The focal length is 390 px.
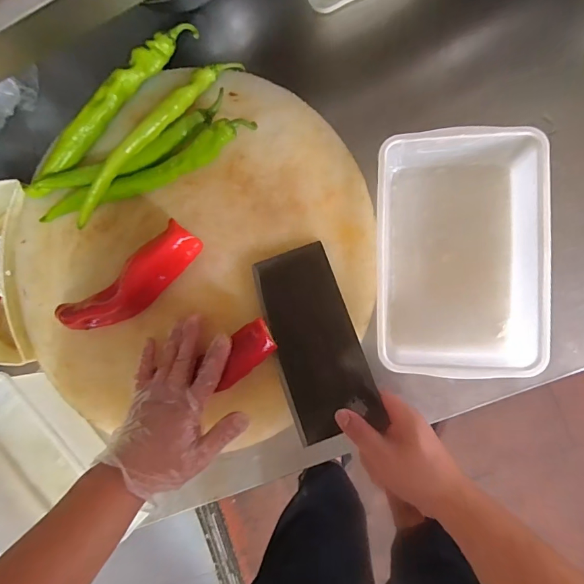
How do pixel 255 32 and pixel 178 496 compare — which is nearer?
pixel 178 496

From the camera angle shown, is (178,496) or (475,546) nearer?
(475,546)

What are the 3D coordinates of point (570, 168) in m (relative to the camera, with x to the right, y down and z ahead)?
(0.340, -0.151, 0.460)

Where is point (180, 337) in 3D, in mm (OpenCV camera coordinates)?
(-129, 53, 467)

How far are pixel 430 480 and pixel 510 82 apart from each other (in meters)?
0.486

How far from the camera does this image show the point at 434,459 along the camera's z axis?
37.1 centimetres

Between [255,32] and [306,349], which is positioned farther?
[255,32]

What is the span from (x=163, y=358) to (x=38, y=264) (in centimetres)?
22.8

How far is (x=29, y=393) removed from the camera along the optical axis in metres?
0.540

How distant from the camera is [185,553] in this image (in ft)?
5.208

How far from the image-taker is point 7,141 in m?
0.629

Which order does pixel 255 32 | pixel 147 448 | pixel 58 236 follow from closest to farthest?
pixel 147 448 → pixel 58 236 → pixel 255 32

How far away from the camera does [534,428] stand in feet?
3.816

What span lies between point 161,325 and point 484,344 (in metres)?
0.396

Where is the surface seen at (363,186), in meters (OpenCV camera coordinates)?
(0.084, -0.124, 0.455)

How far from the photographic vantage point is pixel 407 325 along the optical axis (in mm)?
490

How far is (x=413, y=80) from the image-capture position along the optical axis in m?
0.527

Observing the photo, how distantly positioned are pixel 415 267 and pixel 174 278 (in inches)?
11.68

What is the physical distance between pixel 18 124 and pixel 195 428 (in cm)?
54.6

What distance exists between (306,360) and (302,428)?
75 millimetres

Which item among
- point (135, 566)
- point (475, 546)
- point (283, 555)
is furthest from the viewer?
point (135, 566)

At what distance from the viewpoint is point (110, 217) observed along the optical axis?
0.516 meters

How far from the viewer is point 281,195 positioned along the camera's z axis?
46.8cm
